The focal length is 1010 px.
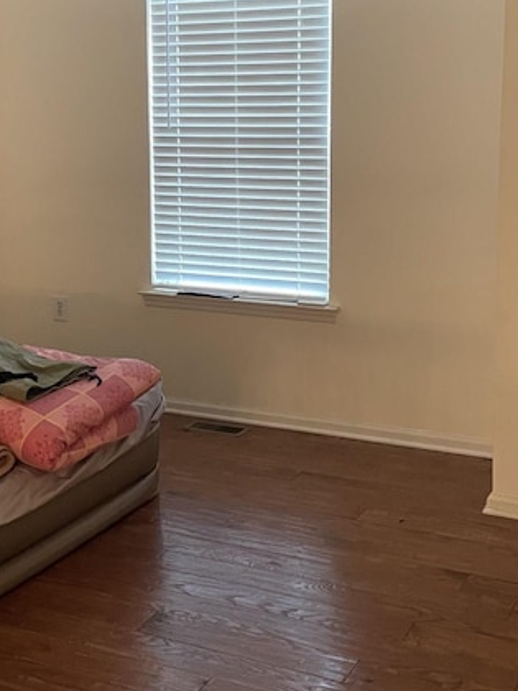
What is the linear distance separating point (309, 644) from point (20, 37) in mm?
3321

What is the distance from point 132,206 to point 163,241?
225 mm

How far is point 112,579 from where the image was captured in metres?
3.16

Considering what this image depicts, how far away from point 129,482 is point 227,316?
1267 mm

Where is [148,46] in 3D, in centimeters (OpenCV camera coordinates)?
(-51, -138, 456)

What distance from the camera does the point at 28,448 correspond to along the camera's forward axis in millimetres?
2992

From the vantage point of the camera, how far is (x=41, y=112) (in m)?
4.84

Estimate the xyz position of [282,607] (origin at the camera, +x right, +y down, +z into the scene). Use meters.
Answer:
(0.06, 0.76, 3.00)

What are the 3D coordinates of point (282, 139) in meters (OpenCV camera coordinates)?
(0.10, -0.91, 4.38)

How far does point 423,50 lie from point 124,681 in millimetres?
2672

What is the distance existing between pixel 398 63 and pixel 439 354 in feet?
3.99

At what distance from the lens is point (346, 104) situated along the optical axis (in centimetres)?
420

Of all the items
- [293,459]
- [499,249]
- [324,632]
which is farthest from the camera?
[293,459]

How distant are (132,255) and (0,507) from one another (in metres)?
2.12

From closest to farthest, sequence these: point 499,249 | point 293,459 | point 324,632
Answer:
point 324,632
point 499,249
point 293,459

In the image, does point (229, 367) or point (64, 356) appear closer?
point (64, 356)

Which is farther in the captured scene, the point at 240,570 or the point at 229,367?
the point at 229,367

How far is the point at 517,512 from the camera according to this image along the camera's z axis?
12.0ft

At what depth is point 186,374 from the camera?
15.8 ft

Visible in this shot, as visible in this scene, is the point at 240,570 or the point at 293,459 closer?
the point at 240,570

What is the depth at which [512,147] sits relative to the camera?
342 cm

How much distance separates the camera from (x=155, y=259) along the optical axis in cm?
478

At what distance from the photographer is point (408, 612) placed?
2.97 m
